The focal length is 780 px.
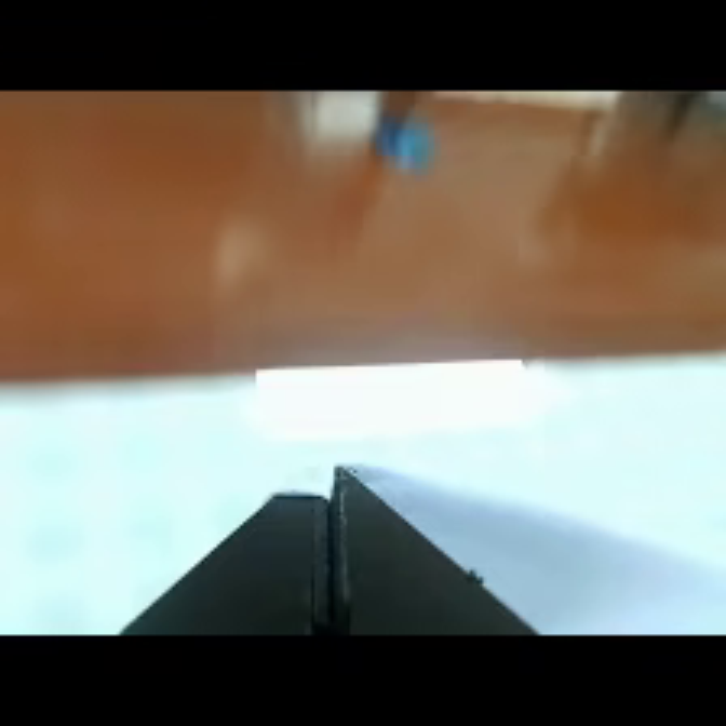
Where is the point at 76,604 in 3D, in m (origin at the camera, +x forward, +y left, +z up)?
(0.590, 0.199, -0.174)

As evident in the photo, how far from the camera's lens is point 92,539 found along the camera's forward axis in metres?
0.627

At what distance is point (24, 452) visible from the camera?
2.160 ft

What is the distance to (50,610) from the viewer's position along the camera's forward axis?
58.1 centimetres

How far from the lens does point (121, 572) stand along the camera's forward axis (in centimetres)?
61.7

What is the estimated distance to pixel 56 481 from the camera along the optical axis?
650mm

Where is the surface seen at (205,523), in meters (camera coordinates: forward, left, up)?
(0.665, 0.113, -0.126)

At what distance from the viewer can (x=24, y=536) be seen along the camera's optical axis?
612 millimetres

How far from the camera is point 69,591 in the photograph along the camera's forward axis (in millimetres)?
594

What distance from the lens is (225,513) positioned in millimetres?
676

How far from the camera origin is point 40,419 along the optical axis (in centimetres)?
68.2
